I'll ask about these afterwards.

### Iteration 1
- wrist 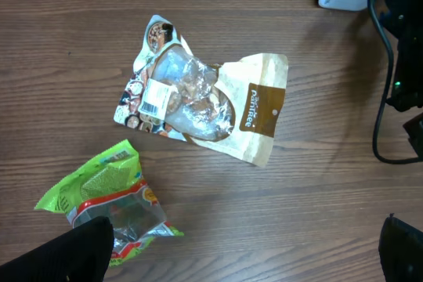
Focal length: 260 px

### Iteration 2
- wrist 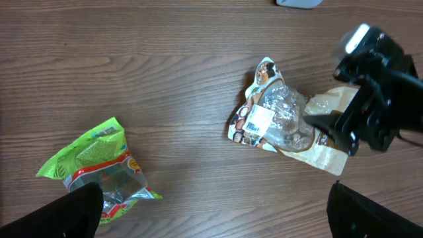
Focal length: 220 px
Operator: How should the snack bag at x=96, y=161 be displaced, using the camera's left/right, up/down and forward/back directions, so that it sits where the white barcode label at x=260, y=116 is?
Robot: Right: 24.9 cm, then up: 6.5 cm, then forward: 5.6 cm
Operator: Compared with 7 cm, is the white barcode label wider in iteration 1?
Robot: No
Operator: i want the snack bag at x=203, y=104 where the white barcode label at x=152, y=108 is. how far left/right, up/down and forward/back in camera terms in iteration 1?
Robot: Left: 6.8 cm, then down: 0.7 cm, then back: 1.0 cm
